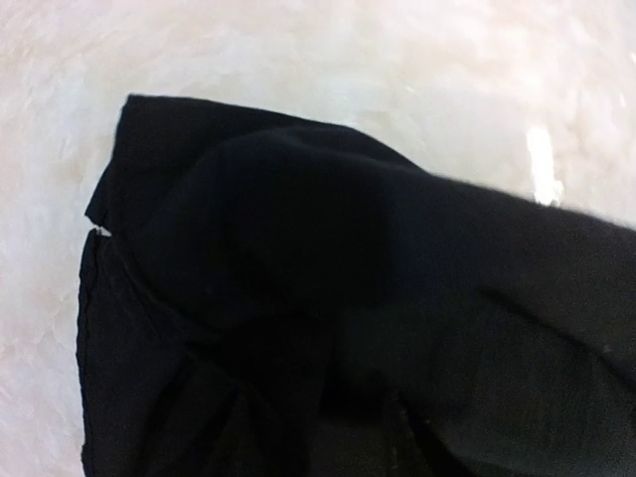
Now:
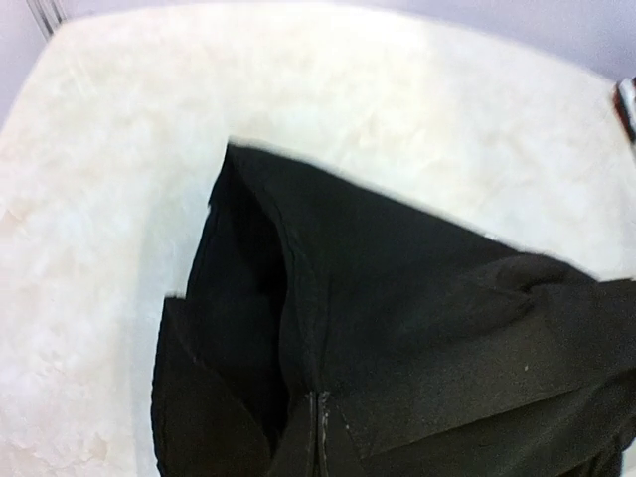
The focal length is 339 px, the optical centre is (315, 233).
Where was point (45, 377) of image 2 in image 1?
out of view
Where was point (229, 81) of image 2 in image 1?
[275, 25]
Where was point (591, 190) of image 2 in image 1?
out of view
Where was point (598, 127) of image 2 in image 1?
out of view
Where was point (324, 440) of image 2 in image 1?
on the gripper
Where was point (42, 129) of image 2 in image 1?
out of view
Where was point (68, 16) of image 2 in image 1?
out of view
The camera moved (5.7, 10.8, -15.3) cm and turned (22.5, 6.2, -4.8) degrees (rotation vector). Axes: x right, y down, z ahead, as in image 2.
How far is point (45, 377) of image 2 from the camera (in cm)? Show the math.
Match in image 1: out of view, so can't triangulate
Depth by eye: about 17.7 cm
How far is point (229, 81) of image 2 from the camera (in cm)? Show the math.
Match in image 1: (275, 25)
Lens distortion: too large to triangulate
Depth by eye: about 28.8 cm
